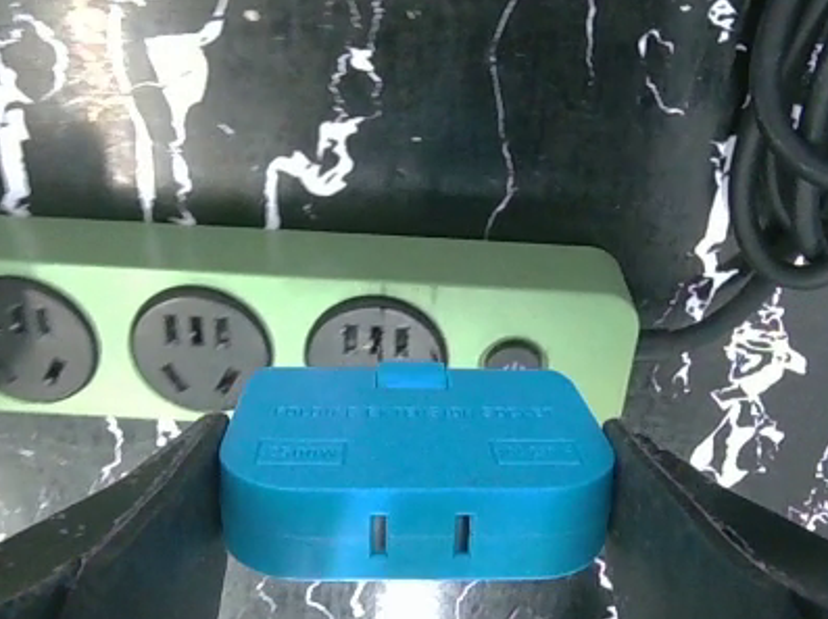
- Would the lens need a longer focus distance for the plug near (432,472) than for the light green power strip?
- no
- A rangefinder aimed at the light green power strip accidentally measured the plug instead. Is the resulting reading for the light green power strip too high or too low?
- too low
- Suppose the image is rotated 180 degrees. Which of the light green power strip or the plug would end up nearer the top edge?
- the plug
